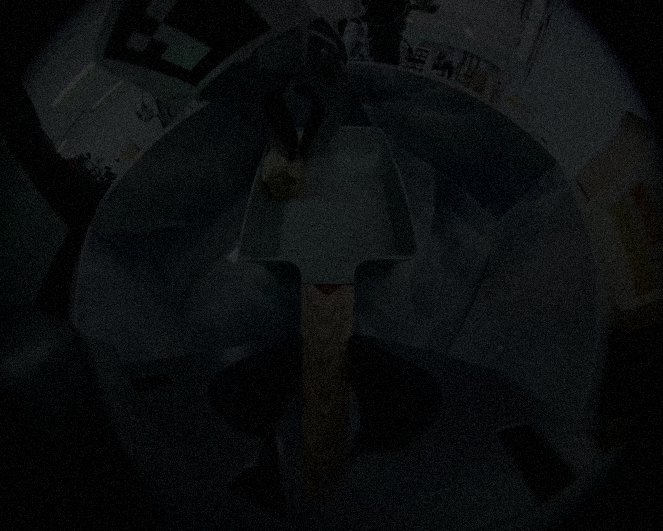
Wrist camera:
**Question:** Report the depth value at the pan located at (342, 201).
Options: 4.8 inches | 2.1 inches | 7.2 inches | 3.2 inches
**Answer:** 7.2 inches

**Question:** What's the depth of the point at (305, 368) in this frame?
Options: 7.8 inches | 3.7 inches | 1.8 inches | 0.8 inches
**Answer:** 3.7 inches

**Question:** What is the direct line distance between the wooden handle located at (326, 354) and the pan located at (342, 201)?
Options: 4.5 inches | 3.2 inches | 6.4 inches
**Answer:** 6.4 inches

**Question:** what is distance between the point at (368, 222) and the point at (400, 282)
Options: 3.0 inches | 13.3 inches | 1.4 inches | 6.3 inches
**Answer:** 3.0 inches

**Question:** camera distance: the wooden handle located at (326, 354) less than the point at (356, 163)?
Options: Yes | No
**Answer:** Yes

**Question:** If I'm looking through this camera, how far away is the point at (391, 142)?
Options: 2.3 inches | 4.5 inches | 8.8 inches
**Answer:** 8.8 inches

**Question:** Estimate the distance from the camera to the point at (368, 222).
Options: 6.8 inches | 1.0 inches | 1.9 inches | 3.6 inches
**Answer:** 6.8 inches

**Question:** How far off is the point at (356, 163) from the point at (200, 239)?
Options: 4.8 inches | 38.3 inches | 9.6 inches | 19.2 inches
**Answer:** 9.6 inches

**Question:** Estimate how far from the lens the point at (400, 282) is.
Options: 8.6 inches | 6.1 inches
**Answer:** 6.1 inches

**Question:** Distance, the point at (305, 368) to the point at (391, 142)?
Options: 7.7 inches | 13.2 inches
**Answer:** 13.2 inches

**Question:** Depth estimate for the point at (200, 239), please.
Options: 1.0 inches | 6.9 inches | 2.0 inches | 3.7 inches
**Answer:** 6.9 inches

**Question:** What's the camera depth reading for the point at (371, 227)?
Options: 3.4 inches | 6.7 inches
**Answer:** 6.7 inches

